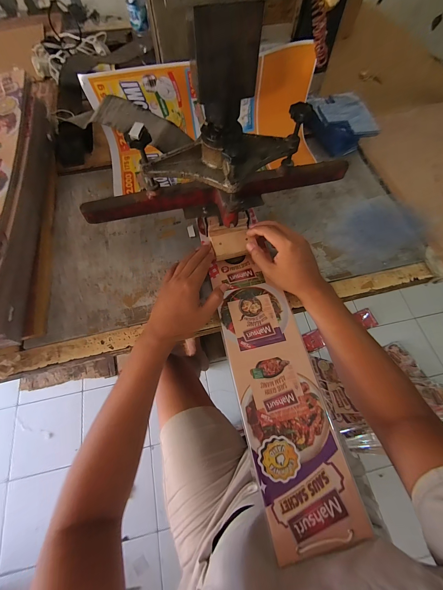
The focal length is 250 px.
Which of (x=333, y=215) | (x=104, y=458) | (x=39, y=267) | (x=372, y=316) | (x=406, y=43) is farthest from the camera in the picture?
(x=372, y=316)

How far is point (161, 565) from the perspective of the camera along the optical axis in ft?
3.127

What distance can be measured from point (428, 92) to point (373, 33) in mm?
312

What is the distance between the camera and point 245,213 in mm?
471

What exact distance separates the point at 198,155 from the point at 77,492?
48.7 cm

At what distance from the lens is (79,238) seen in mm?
489

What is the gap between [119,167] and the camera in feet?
1.892

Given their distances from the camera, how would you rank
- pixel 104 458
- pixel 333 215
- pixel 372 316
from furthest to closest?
1. pixel 372 316
2. pixel 333 215
3. pixel 104 458

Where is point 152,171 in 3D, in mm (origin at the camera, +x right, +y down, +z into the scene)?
(-107, -191, 378)

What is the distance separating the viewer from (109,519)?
311 millimetres

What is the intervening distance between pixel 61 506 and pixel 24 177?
1.764 ft

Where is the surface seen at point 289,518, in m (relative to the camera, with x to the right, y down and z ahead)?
(0.086, 0.283, 0.309)

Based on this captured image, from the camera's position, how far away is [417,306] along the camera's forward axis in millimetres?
1450

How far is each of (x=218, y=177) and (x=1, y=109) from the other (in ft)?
1.703

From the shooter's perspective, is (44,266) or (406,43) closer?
(44,266)

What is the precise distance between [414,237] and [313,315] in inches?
11.34

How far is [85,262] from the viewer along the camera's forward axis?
0.464 metres

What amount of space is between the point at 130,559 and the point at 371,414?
3.792ft

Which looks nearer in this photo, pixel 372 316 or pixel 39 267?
pixel 39 267

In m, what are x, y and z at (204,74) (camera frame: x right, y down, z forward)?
(-0.019, -0.251, 0.279)

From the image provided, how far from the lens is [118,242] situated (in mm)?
485

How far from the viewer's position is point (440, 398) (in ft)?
3.763

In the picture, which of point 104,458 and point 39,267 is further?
point 39,267
